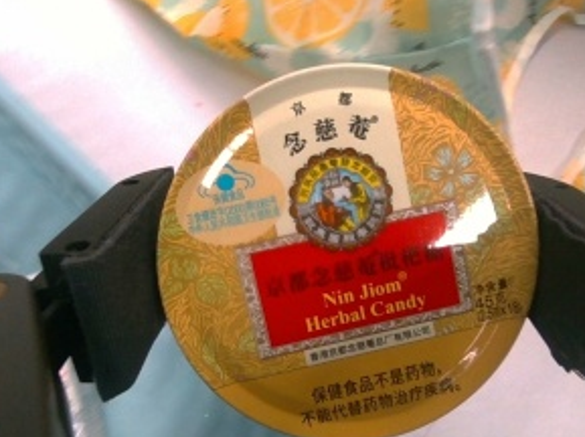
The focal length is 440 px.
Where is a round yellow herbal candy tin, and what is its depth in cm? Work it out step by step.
Pixel: (347, 239)
Endpoints: (158, 252), (535, 252)
Size in the image = 535 - 158 = 377 px
True size ~ 7.1 cm
Distance = focal length * true size / size in the image = 440 * 7.1 / 377 = 8.3 cm
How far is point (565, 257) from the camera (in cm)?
8.0
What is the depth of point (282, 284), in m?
0.081
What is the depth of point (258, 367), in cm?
8.0
